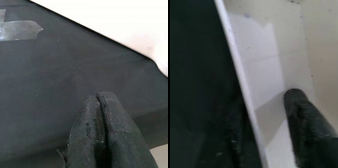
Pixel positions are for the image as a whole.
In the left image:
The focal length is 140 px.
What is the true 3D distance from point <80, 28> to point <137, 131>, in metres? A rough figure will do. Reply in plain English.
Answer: As the crow flies, point <80, 28> to point <137, 131> is 0.21 metres.
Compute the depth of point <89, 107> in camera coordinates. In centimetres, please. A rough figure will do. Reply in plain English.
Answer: The estimated depth of point <89, 107> from the camera is 7 centimetres.
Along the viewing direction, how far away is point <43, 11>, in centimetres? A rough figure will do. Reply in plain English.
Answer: The camera is separated from point <43, 11> by 26 centimetres.
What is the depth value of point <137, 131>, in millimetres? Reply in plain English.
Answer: Along the camera's viewing axis, point <137, 131> is 58 millimetres out.
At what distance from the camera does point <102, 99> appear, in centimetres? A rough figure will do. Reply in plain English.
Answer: The distance between the lens and point <102, 99> is 8 centimetres.
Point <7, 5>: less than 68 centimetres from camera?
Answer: yes
